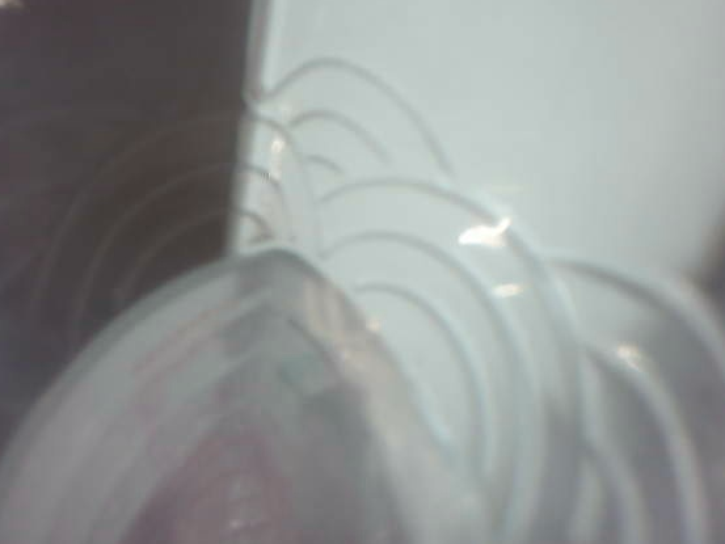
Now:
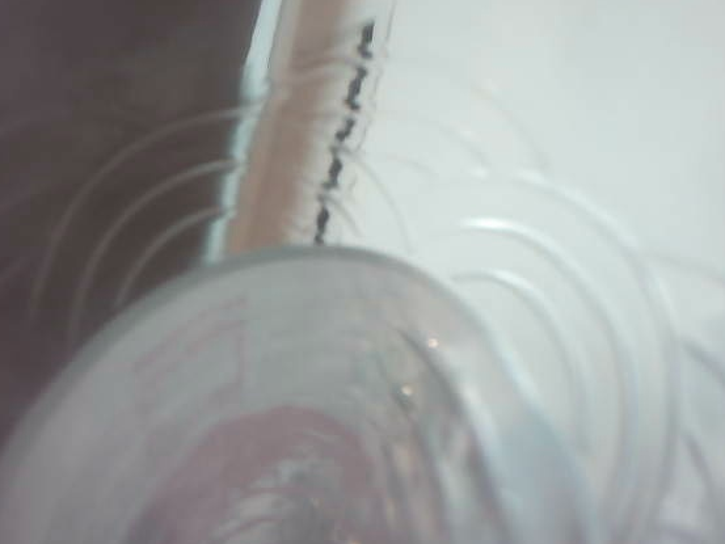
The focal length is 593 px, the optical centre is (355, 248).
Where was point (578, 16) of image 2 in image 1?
out of view
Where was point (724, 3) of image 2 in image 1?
out of view
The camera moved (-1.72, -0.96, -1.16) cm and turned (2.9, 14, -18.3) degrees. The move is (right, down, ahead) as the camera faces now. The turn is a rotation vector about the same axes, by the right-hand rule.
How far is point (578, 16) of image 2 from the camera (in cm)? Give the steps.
Same point in image 1: out of view, so can't triangulate
Depth ≈ 22.0 cm
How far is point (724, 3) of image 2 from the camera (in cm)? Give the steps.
Same point in image 1: out of view, so can't triangulate
Depth ≈ 17.6 cm
